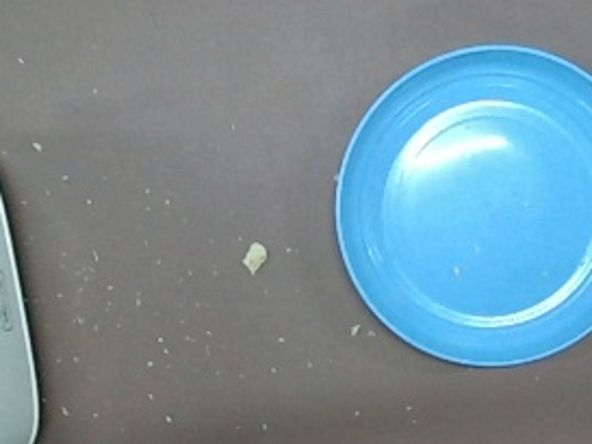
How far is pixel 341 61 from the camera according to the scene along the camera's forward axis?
0.55m

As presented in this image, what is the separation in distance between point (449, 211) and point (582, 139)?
94 mm

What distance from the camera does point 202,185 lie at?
0.56 metres

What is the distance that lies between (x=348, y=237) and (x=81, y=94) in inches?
7.70

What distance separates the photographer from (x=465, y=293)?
0.54 m

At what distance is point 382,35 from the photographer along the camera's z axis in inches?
21.76

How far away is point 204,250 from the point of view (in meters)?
0.56

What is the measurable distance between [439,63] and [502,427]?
0.24 m

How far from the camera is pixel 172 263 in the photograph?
1.840 feet

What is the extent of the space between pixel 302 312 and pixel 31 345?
0.18 metres

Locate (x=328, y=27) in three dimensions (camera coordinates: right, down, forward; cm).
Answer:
(2.2, -12.2, 55.5)

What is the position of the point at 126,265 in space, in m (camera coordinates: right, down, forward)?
(-0.111, 0.030, 0.563)

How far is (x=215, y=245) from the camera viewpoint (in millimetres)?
559

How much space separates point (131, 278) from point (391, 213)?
0.578 feet

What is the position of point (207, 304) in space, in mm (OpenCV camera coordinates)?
(-58, 56, 560)

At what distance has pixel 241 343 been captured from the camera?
558 millimetres

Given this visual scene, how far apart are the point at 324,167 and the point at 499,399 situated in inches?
7.60

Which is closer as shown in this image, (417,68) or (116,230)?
(417,68)

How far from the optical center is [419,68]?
0.53 meters
